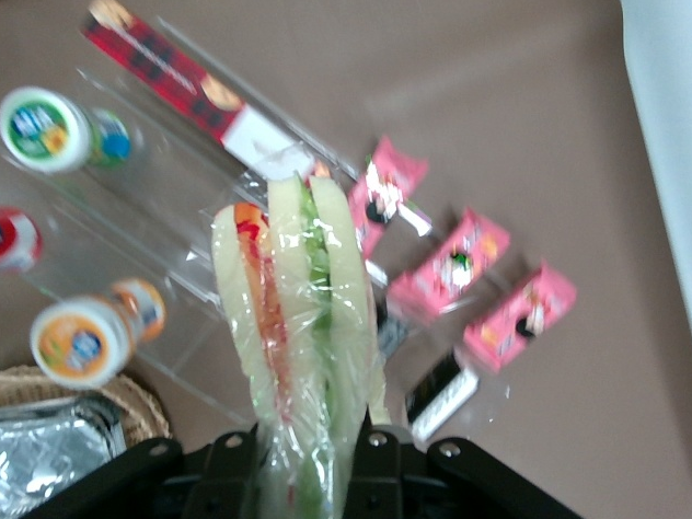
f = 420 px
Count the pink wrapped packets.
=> There are three pink wrapped packets.
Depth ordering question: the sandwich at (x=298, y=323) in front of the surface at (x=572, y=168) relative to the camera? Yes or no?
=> yes
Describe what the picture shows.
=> A black gripper is at a plastic-wrapped sandwich above a brown surface with small white-lidded containers, pink wrapped packets, a red box and a woven basket holding something silvery.
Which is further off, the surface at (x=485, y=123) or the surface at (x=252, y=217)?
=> surface at (x=485, y=123)
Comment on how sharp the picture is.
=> The picture is somewhat soft and blurry, so small print is hard to read.
